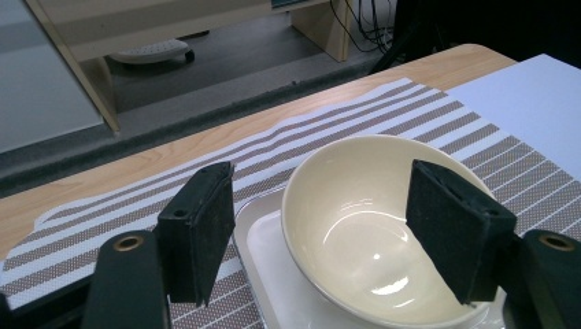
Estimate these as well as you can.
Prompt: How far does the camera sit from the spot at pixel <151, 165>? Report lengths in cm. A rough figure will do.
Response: 32 cm

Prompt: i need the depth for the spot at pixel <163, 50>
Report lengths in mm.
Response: 1564 mm

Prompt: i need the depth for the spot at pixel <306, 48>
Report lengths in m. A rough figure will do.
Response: 1.72 m

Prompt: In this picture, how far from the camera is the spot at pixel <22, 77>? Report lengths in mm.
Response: 985 mm

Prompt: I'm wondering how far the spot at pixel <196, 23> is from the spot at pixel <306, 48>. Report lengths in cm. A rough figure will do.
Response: 74 cm

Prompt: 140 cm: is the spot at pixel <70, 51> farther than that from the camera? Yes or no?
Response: no

